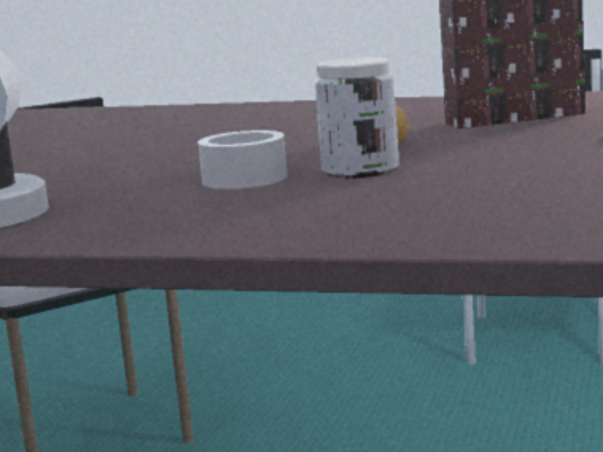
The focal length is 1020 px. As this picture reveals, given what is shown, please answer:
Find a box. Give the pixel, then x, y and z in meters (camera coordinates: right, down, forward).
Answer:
(511,15), at (0.290, -0.291, 1.376)

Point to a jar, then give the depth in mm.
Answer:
[357, 118], 1115 mm

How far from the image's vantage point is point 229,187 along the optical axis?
44.94 inches

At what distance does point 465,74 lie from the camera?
138.1cm

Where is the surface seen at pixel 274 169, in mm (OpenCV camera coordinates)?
(-30, -64, 1150)

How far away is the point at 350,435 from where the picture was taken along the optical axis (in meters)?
2.579

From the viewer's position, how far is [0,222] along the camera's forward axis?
40.84 inches

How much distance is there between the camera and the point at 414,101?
169.5cm

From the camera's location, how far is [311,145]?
4.476 feet

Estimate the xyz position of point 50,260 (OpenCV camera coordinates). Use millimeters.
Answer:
(-224, 30, 932)

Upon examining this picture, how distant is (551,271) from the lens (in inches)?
31.02

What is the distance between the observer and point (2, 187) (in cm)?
106.7
